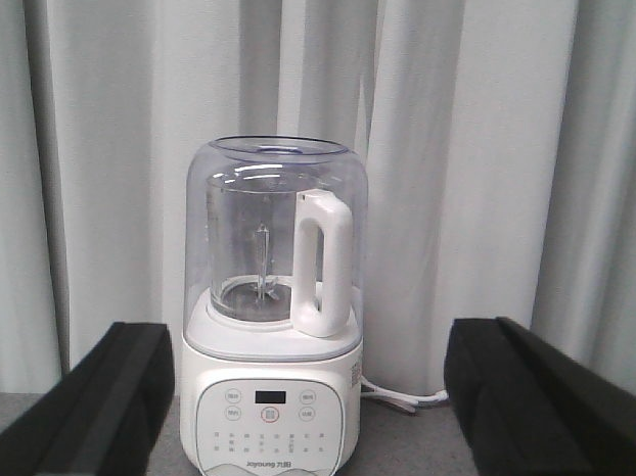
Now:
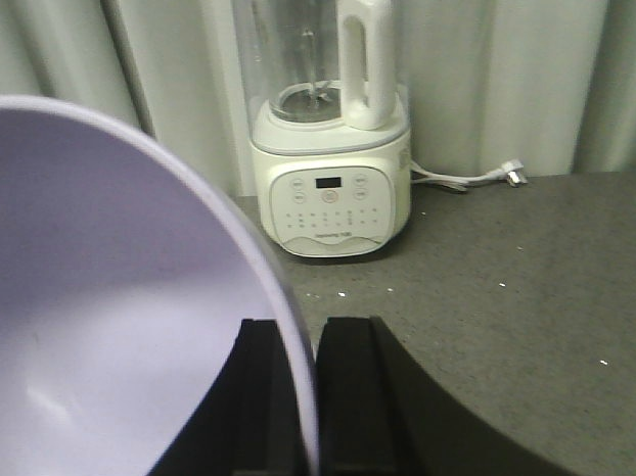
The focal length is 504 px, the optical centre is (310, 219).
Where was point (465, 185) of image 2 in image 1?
[415, 405]
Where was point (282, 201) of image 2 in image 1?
[210, 417]
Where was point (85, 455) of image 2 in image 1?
out of view
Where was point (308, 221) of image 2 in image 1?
[240, 443]
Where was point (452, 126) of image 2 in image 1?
[400, 336]
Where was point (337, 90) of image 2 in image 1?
[287, 288]
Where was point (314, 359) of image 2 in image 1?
out of view
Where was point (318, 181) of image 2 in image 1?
[258, 394]
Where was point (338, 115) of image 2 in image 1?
[287, 317]
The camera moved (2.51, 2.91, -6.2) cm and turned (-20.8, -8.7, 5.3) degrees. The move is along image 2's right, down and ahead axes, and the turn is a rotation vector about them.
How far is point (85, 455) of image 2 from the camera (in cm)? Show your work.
In image 1: out of view, so can't triangulate
Estimated depth ≈ 15.4 cm
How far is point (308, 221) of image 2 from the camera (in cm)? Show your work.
In image 1: (240, 443)
Lens distortion: small
With the camera's turn undone = (240, 443) rotated by (20.8, 8.7, -5.3) degrees = (331, 248)
Shift in y = 248 - 221 = 27 px
Pixels from centre = 248 - 219 = 29 px
Depth = (focal length × move down - pixels from centre × move ahead) / shift = (504 × 2.91 - 29 × (-6.2)) / 27 = (1466.64 - (-179.8)) / 27 = 1646.44 / 27 = 61.0 cm
